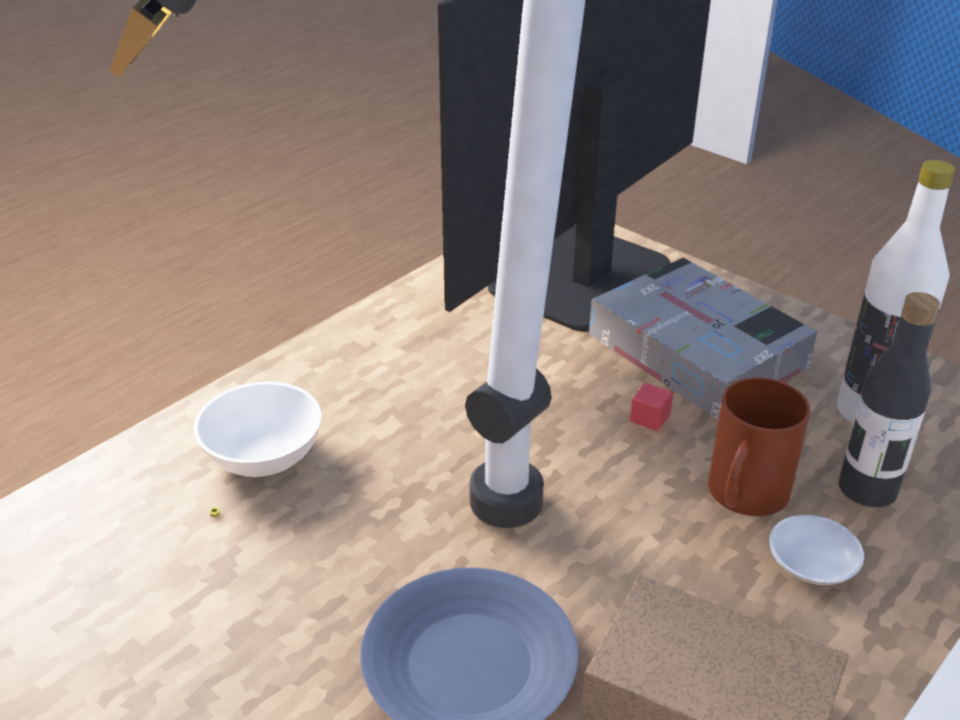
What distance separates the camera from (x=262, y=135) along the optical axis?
3.85 m

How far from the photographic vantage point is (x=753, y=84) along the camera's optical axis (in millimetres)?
3511

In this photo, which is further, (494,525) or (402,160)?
(402,160)

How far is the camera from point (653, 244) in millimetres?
1516

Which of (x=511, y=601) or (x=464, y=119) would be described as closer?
(x=511, y=601)

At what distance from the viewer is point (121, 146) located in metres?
3.78

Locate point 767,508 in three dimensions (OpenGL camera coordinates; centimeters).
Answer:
(28.8, -14.9, -107.8)

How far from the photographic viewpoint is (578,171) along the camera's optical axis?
4.349 ft

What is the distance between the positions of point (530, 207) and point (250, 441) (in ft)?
1.56

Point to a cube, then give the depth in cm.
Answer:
[651,406], 117.3 cm

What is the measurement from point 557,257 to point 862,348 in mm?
456

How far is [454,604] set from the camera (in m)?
0.98

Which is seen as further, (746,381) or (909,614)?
(746,381)

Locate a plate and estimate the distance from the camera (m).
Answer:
[469, 649], 0.946 m

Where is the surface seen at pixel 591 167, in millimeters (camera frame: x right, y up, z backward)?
(135, 234, -1310)

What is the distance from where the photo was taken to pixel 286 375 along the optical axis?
50.03 inches

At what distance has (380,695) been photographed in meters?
0.89

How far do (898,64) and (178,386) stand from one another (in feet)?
9.15

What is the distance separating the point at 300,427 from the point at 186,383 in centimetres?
161.0
